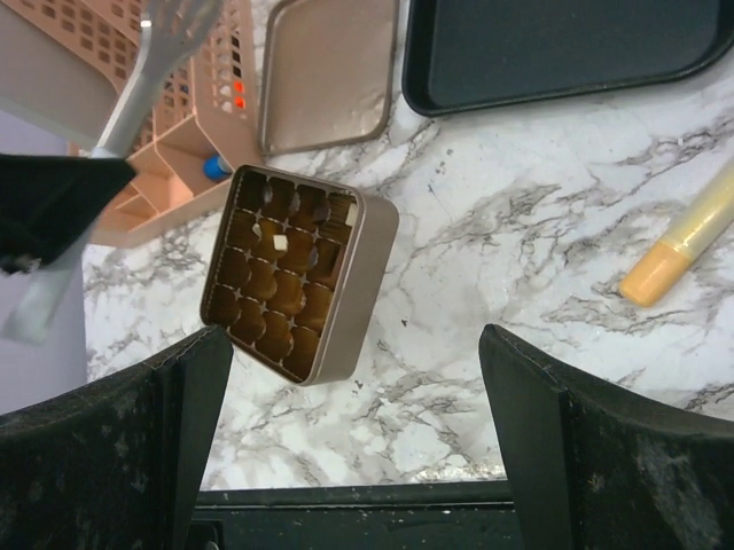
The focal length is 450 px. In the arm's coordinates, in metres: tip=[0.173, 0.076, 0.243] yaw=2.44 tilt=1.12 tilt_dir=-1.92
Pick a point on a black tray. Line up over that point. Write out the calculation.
Black tray: at (477, 54)
Spot straight below the gripper: (548, 336)
Gap right in the picture ≈ -0.039 m
Gap up in the picture ≈ 0.242 m
Picture right, in the arm's axes = (cos(yaw), sin(yaw)) = (cos(2.44), sin(2.44)) = (-0.764, 0.645)
Picture up, in the arm's axes = (-sin(yaw), cos(yaw)) = (-0.645, -0.764)
Move = gap right × picture right + gap up × picture up = -0.039 × (-0.764, 0.645) + 0.242 × (-0.645, -0.764) = (-0.126, -0.210) m
Target = tip + move = (0.173, 0.076) + (-0.126, -0.210) = (0.047, -0.134) m
Distance to move = √((-0.126)² + (-0.210)²) = 0.245 m
Lined up before moving (within 0.02 m)? 0.245 ≥ 0.02, so no
